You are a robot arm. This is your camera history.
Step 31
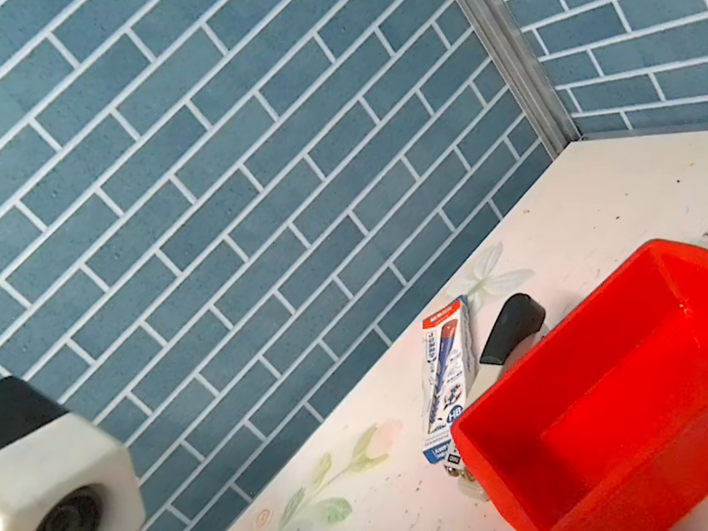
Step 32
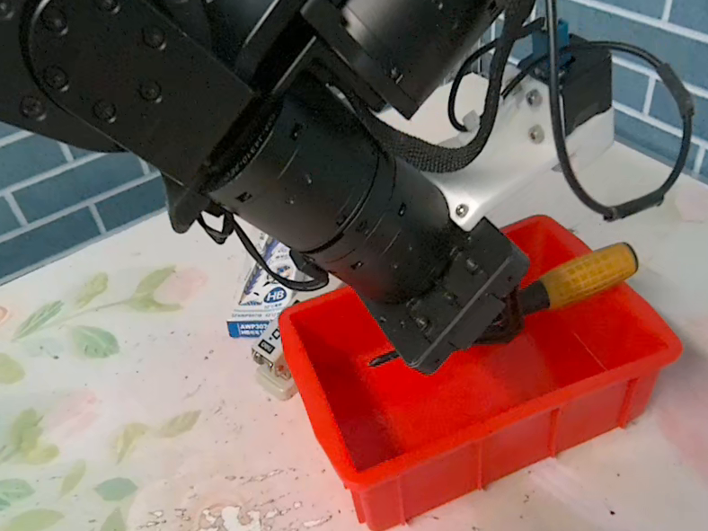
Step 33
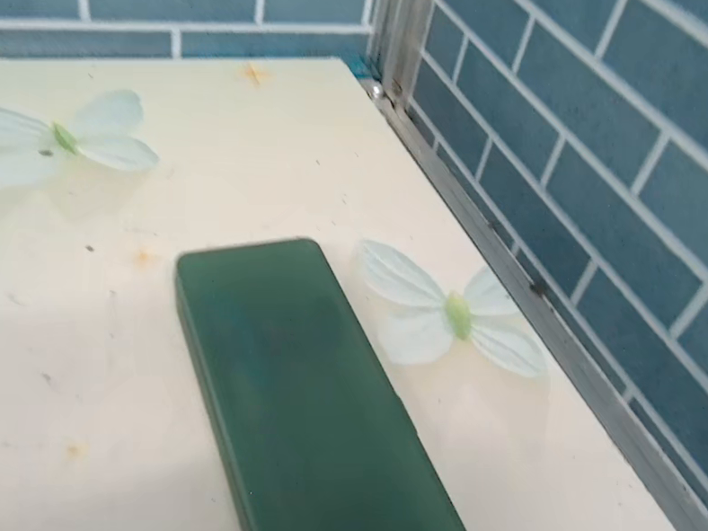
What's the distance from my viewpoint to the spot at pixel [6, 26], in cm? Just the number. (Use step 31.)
57.3

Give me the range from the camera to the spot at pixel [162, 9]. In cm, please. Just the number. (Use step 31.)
62.3

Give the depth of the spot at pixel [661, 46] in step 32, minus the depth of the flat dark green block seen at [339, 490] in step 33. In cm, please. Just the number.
34.1

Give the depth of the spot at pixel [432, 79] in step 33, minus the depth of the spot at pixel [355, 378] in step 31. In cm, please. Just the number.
-25.5

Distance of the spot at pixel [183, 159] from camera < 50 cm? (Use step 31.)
Nope

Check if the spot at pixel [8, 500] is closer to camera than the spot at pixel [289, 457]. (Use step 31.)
Yep

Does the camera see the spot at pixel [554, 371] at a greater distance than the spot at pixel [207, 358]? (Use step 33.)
Yep

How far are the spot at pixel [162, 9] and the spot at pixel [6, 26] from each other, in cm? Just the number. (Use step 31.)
14.5

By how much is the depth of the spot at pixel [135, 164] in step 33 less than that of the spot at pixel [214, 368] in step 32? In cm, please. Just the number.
8.1

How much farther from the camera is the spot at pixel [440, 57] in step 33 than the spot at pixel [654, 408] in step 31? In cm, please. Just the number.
7.7

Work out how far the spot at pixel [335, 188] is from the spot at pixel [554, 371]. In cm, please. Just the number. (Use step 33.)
16.4

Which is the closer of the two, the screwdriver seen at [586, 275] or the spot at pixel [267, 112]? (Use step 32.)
spot at pixel [267, 112]

